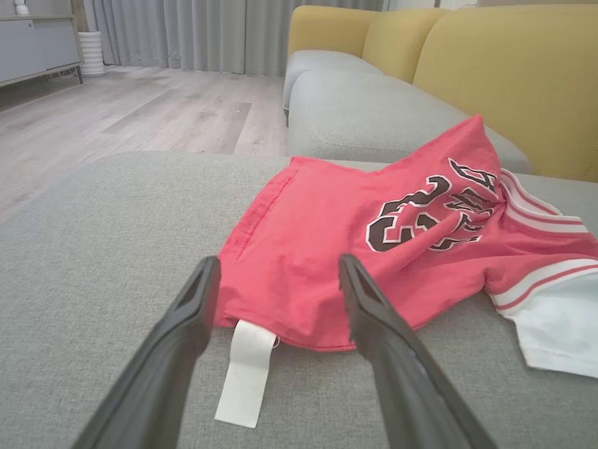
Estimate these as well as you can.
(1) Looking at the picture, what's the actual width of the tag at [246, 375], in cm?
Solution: The tag at [246, 375]: about 2.6 cm.
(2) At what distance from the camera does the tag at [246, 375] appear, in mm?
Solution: I'd estimate 192 mm.
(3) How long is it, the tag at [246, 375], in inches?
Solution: 2.3 in or so.
